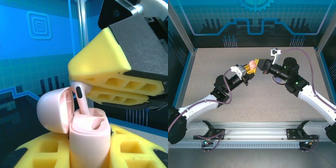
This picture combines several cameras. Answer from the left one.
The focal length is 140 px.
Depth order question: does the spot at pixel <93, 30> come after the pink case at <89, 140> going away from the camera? Yes.
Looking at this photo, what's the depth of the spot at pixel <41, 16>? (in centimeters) ~62.5 cm.
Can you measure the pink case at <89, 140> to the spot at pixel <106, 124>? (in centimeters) ~1.4 cm.
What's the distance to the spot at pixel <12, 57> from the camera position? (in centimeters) ~54.1 cm.
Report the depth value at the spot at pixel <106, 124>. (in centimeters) ~6.7 cm.
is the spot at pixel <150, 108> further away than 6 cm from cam Yes.
